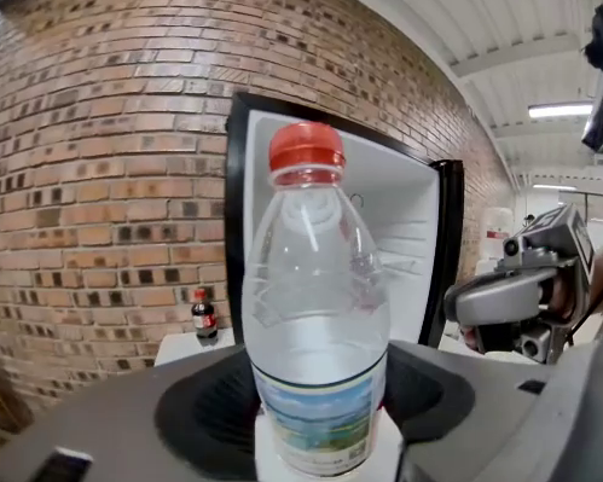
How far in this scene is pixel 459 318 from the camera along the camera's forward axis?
10.1 centimetres

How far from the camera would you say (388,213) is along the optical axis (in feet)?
1.480

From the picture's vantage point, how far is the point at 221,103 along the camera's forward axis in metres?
0.442

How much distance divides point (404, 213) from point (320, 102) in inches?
19.58

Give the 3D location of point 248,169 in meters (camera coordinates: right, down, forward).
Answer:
(-0.058, -0.078, 0.190)

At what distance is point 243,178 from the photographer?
189mm

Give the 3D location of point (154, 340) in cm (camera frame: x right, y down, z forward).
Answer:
(-45.4, 29.4, 43.0)

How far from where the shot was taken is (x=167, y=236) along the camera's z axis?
43.3 cm

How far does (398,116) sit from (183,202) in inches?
38.51

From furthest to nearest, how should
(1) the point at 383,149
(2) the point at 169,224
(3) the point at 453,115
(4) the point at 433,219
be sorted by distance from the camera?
(3) the point at 453,115, (2) the point at 169,224, (4) the point at 433,219, (1) the point at 383,149

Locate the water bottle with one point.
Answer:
(317, 344)

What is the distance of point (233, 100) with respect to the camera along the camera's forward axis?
0.174m

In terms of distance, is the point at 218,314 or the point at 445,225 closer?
the point at 445,225

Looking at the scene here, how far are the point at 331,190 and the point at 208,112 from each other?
1.894 feet

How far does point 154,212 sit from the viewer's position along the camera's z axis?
0.412 metres

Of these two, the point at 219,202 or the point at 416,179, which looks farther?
the point at 219,202

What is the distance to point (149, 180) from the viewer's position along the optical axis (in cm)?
39.6

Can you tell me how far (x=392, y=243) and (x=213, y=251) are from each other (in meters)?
0.486
